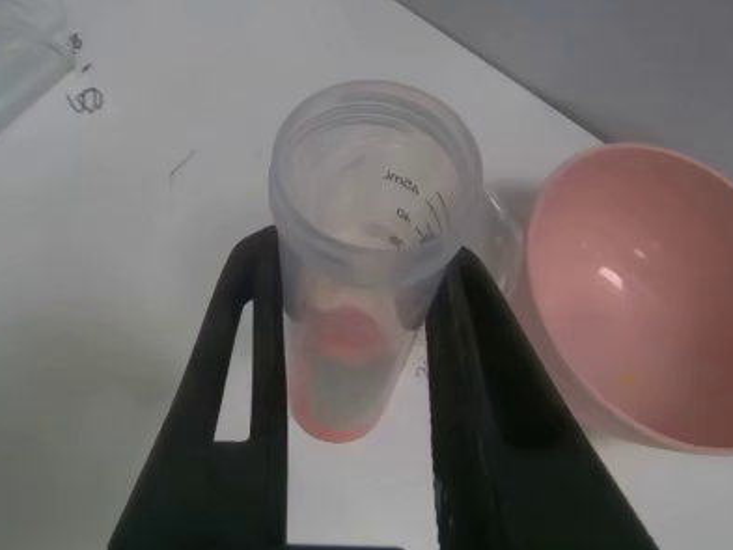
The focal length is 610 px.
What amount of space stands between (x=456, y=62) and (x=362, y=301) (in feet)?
1.089

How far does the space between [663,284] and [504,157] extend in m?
0.114

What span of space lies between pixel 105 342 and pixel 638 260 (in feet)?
0.935

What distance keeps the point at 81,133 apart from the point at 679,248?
0.326m

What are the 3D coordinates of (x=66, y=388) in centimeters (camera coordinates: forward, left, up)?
(25.9, 13.5, -5.1)

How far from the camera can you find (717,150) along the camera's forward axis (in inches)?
15.00

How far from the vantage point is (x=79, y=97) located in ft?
1.027

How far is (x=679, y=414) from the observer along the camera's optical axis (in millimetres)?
315

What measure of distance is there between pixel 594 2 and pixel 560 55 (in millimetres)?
39

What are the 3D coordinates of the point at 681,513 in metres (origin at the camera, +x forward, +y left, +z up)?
(0.329, -0.162, -0.123)

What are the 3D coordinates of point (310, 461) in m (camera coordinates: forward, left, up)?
(0.279, 0.027, -0.087)

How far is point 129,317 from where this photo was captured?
0.278 m

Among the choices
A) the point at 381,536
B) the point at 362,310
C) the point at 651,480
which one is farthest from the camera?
the point at 651,480

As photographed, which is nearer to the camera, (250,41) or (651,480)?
(651,480)

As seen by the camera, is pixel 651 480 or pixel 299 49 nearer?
pixel 651 480

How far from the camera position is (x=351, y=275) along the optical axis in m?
0.101

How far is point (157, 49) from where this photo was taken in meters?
0.339

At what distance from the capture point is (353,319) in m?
0.113

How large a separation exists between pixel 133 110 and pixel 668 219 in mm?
294

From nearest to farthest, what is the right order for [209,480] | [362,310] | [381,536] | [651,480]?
[209,480] < [362,310] < [381,536] < [651,480]

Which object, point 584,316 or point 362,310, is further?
point 584,316

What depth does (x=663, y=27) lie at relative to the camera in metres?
0.341

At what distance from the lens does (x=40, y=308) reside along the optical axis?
0.268 m
